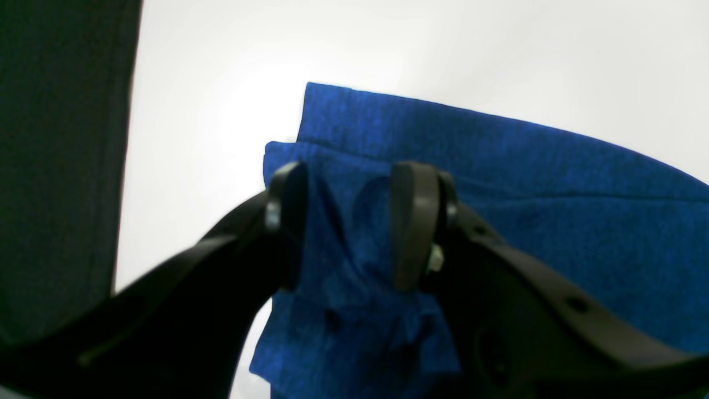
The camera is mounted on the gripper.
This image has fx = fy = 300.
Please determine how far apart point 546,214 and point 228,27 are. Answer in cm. Approximately 18.1cm.
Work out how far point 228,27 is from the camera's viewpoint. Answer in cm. Somewhere near 15.4cm.
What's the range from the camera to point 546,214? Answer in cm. 13.8cm.
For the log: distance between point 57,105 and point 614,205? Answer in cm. 28.5cm
